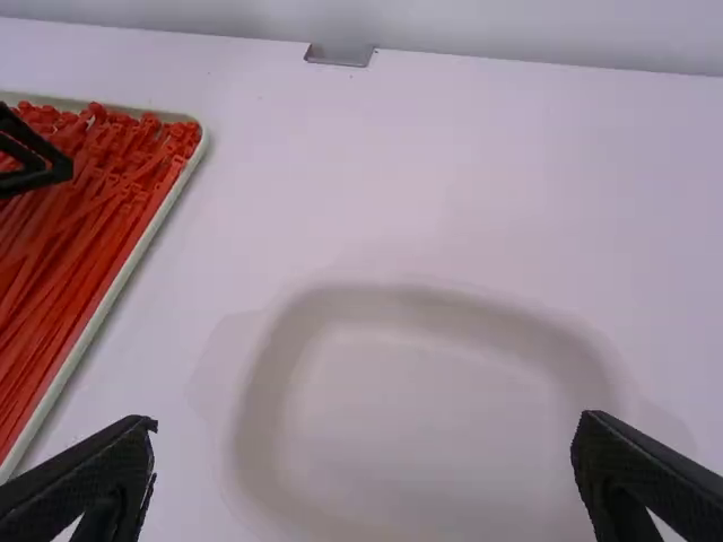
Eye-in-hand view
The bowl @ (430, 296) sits 16 centimeters from the gripper's fingertips.
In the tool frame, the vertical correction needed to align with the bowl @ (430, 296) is 5 centimeters down.
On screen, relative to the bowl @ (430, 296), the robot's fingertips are lower.
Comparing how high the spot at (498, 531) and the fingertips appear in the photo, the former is lower.
